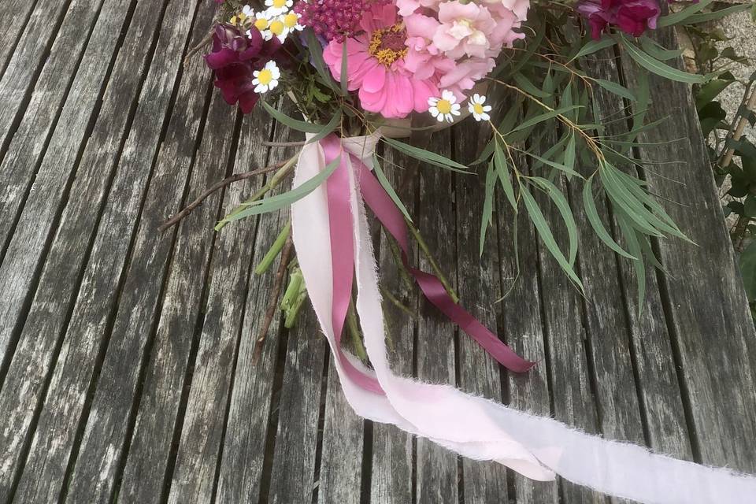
**Camera-to-green stem at pixel (432,261) range?**
64.9 cm

**Which is further off, the burgundy snapdragon flower at pixel (239,62) or the dusty rose satin ribbon at pixel (401,237)?**
the dusty rose satin ribbon

**is the green leaf at pixel (285,196) nearer to camera compared to the point at (623,394)**
yes

**Could you estimate how far the point at (52,335) is from the camera?**
66.4 cm

**Say the depth of the point at (68,197).**
73.2 cm

**Estimate, in the real 3D scene, the distance from the green leaf at pixel (285,196) to the point at (52,335).**
29.4 cm

